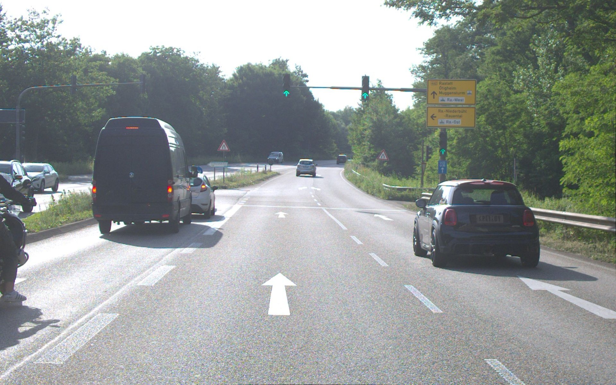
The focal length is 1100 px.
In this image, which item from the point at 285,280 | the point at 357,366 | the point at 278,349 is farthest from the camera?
the point at 285,280

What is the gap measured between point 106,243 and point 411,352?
1439 cm

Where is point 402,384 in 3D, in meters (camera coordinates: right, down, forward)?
(0.72, 1.44, 8.15)

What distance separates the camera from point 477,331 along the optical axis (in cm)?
1083

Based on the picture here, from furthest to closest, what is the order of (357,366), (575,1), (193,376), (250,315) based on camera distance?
(575,1), (250,315), (357,366), (193,376)

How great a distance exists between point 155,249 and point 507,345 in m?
12.4

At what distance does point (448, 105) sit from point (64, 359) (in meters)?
43.6

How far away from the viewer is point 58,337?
401 inches

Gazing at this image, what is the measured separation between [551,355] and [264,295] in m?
4.97

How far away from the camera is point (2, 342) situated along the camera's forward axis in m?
10.1

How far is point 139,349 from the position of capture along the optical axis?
9.54m

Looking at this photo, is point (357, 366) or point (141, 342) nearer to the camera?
point (357, 366)

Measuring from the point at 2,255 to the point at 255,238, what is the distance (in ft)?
44.1

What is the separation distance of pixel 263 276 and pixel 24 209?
15.3 ft

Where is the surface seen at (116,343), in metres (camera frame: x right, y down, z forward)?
(-1.70, 1.38, 9.85)

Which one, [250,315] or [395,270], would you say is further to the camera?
[395,270]

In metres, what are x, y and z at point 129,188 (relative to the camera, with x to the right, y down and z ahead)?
(-4.18, 0.00, 26.02)

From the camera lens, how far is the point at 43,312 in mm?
12004

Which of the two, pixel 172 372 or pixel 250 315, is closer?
pixel 172 372

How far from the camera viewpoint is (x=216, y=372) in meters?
8.55

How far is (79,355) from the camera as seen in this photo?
9187 mm

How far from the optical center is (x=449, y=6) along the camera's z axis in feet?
97.4

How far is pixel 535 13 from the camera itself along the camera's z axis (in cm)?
3122
